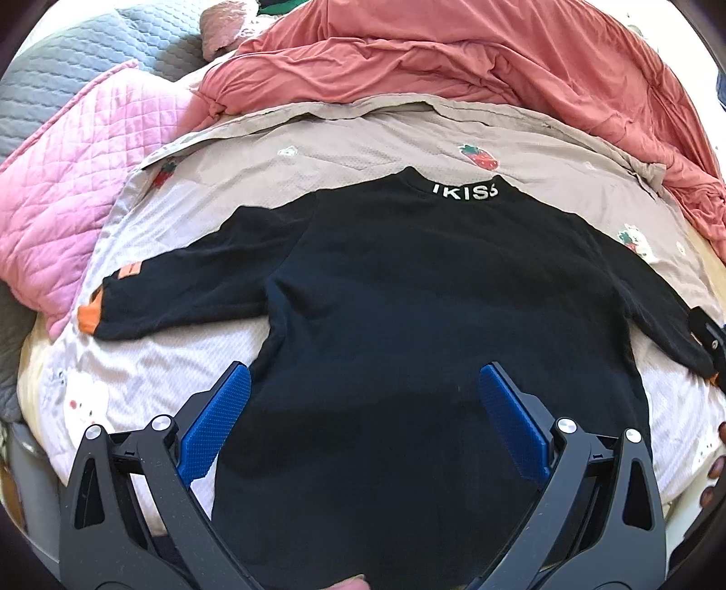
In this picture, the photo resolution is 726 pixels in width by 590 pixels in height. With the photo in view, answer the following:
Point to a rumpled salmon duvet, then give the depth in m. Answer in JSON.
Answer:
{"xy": [454, 59], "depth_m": 0.402}

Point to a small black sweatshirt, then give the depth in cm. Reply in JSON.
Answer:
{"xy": [409, 295], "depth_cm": 25.4}

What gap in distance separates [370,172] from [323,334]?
0.815 feet

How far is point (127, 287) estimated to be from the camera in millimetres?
277

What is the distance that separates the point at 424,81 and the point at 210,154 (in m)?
0.453

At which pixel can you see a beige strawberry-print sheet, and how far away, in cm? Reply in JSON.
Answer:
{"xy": [317, 150], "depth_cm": 40.3}

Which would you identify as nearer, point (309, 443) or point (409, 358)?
point (309, 443)

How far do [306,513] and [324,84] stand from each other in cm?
62.9

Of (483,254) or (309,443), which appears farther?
(483,254)

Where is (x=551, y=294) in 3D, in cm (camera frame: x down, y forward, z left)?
(0.5, 24.6, -19.9)

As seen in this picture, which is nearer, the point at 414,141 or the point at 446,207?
the point at 446,207

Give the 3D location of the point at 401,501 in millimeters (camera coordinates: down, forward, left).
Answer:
(155, 159, -28)

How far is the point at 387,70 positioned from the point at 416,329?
507 mm

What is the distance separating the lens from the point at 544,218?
0.305 meters

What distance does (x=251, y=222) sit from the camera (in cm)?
29.6

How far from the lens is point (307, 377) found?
212mm

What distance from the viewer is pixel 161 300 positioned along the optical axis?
0.268m

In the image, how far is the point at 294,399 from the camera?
0.198 metres

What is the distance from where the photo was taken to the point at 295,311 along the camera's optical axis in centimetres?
24.8

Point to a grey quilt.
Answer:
(67, 68)

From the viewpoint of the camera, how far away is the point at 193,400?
0.259 ft

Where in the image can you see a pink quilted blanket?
(58,204)
